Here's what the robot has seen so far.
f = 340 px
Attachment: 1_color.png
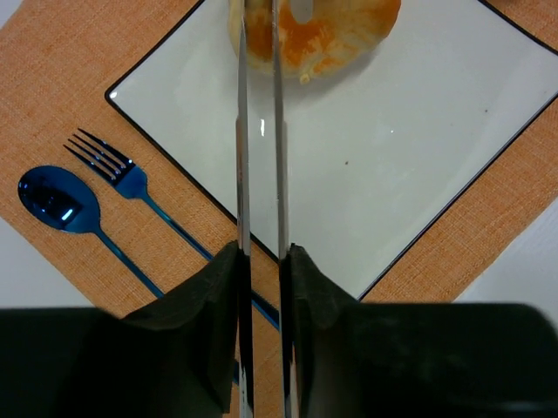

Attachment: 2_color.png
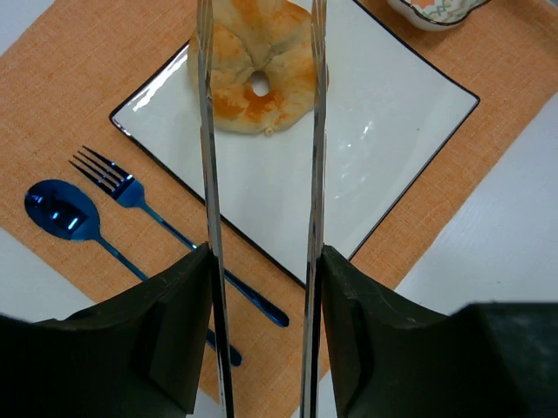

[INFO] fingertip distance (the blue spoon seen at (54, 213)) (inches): 7.9
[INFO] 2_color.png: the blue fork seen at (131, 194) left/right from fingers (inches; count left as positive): 4.6
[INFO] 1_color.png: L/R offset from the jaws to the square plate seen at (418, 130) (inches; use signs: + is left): -4.0
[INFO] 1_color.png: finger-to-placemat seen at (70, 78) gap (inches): 8.5
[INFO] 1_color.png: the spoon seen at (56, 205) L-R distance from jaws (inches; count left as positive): 5.8
